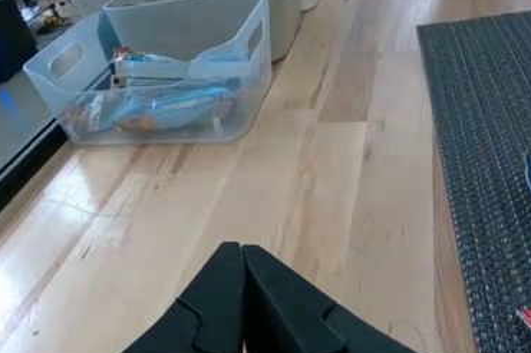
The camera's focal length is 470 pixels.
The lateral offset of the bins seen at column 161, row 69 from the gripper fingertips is 4.7 cm to the left.
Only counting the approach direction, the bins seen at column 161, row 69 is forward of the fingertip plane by 27.9 cm.
